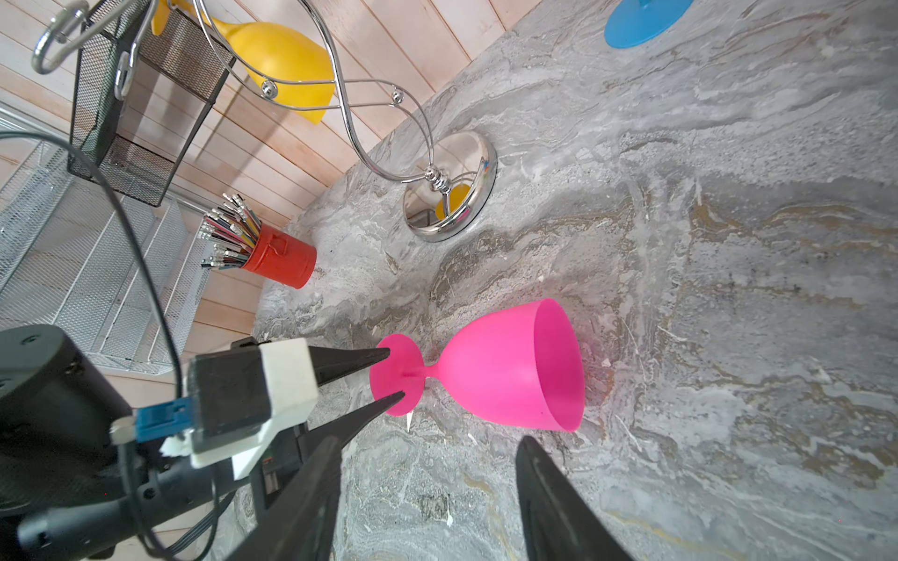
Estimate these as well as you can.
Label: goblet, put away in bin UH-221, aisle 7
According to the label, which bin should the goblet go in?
UH-221
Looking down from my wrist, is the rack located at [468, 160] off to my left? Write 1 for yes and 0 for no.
0
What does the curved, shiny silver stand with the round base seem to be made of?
Polished metal
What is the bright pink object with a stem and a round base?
A wine glass
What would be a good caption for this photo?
A robot gripper holds a pink goblet by its base above a marble-patterned surface.
